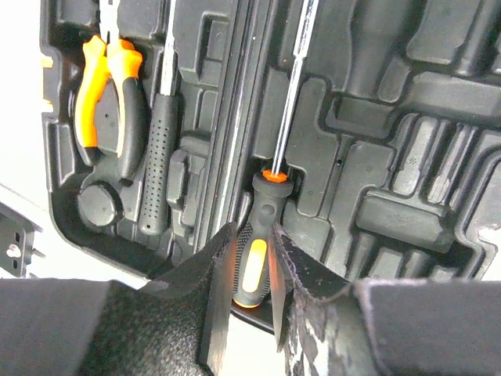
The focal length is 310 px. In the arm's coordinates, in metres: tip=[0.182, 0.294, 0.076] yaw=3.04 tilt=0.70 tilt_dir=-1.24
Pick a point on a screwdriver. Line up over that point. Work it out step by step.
Screwdriver: pixel (264, 210)
Going straight down, the gripper lands at: (277, 204)
Gap right in the picture ≈ -0.009 m
Gap up in the picture ≈ -0.005 m
Picture right, in the arm's axes = (cos(yaw), sin(yaw)) = (cos(3.04), sin(3.04)) = (-0.995, 0.101)
Picture up, in the arm's axes = (-sin(yaw), cos(yaw)) = (-0.101, -0.995)
Move = gap right × picture right + gap up × picture up = -0.009 × (-0.995, 0.101) + (-0.005) × (-0.101, -0.995) = (0.009, 0.004) m
Goal = tip + move = (0.182, 0.294) + (0.009, 0.004) = (0.191, 0.298) m
Length of the move = √(0.009² + 0.004²) = 0.010 m
Lined up before moving (within 0.02 m)? 0.010 < 0.02, so yes
